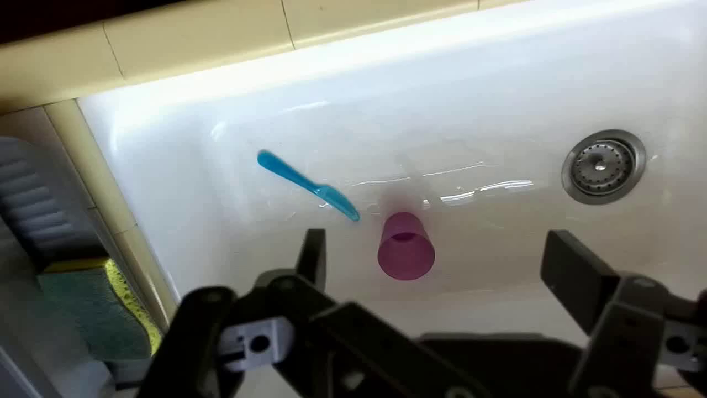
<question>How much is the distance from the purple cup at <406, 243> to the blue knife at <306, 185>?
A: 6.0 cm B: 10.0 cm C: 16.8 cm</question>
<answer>C</answer>
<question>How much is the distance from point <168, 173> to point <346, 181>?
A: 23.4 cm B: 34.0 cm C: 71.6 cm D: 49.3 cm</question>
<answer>A</answer>
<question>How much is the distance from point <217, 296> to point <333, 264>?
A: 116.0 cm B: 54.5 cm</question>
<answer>B</answer>
